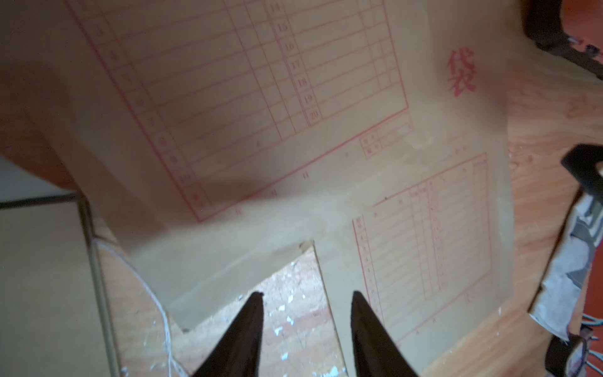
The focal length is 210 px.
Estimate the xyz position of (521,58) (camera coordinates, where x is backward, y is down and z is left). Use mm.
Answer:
(-223, -123, -230)

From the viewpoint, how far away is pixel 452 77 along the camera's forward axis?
0.608 feet

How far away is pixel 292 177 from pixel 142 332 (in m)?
0.122

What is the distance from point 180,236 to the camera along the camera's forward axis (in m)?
0.122

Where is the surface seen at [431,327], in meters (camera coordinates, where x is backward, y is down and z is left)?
(-0.224, 0.144, -0.134)

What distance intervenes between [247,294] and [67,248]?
0.317 feet

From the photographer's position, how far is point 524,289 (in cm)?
30.2

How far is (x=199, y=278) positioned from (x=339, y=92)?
0.472ft

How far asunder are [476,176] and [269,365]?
0.824 feet

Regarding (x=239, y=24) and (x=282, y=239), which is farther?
(x=282, y=239)

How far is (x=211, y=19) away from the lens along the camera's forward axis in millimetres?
112

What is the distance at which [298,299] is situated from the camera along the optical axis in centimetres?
16.0

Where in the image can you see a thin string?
(162,313)

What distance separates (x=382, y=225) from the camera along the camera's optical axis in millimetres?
178

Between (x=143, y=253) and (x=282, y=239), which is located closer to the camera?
(x=143, y=253)

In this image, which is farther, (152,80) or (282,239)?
(282,239)

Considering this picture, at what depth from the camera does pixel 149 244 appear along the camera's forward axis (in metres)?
0.117

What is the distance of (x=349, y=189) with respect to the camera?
0.522 ft
